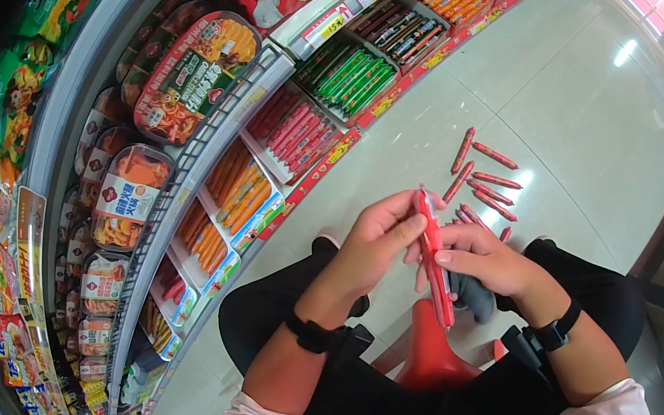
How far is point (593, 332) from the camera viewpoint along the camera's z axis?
7.84 inches

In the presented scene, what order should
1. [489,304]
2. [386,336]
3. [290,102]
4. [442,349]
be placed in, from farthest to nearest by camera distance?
[386,336]
[290,102]
[442,349]
[489,304]

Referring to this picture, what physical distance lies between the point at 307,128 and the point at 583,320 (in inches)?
29.09

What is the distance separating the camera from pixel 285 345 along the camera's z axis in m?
0.317

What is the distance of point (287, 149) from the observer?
76.8 centimetres

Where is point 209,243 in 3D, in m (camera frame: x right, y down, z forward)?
(-0.397, 0.104, 0.839)

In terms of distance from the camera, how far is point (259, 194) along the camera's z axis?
2.441ft

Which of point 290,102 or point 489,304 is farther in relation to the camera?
point 290,102

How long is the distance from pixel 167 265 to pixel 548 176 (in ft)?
4.472

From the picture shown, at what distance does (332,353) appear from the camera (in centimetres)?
33.4

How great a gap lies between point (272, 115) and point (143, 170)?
0.458m

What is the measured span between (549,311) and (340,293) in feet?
0.832

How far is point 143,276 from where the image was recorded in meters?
0.522

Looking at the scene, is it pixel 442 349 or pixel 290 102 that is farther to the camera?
pixel 290 102

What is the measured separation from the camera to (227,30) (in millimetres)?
336

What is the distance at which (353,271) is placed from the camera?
0.957ft

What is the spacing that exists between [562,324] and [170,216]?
0.654 m

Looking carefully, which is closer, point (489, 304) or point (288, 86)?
point (489, 304)

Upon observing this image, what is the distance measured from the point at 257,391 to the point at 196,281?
0.608 m

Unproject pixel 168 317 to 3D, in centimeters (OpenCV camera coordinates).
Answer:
(-62.3, 37.5, 85.6)

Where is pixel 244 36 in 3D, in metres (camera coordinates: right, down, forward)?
(-0.145, -0.259, 0.361)

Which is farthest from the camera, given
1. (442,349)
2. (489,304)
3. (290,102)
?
(290,102)

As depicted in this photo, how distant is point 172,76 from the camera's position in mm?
341
